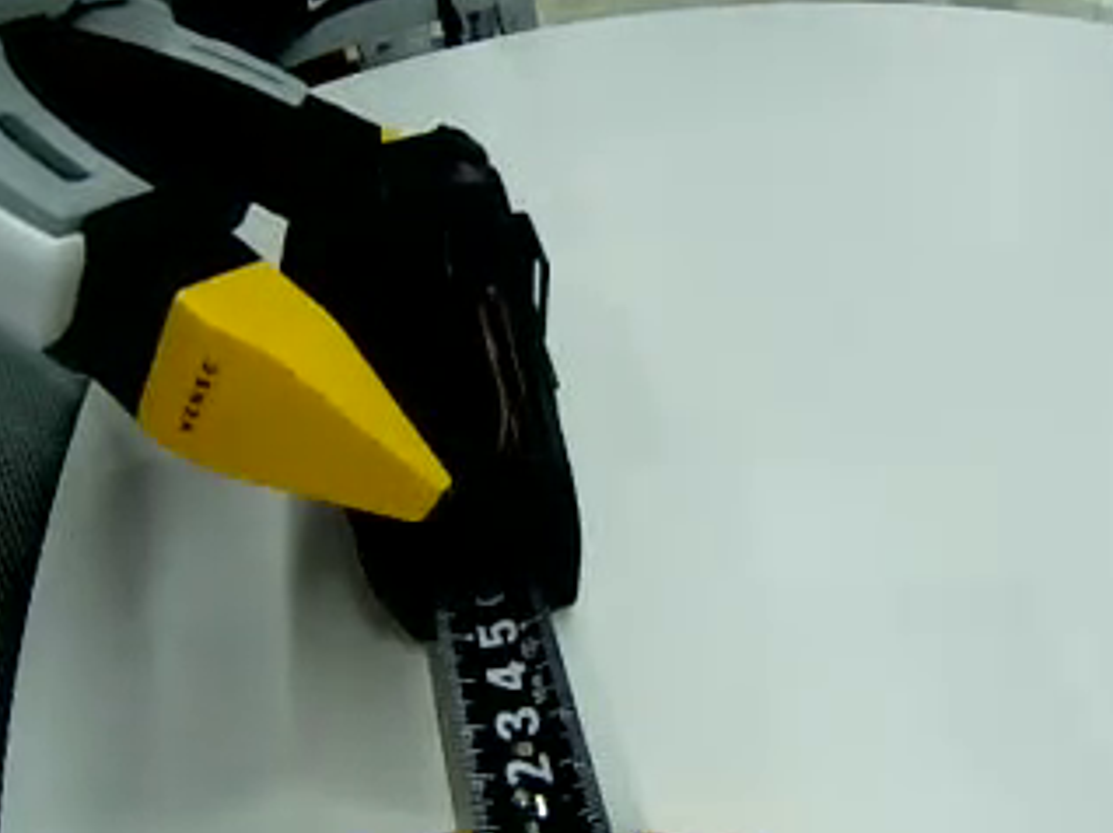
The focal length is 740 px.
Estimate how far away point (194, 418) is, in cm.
10.2
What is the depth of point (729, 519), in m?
0.17
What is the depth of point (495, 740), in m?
0.12
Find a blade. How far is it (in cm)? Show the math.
Location: (509, 740)
Edge pixels: (448, 765), (578, 724)
Size in pixels = sqrt((578 - 448)^2 + (765 - 724)^2) = 136 px
True size ≈ 2.4 cm
Depth = focal length * true size / size in pixels = 740 * 2.4 / 136 = 13.1 cm
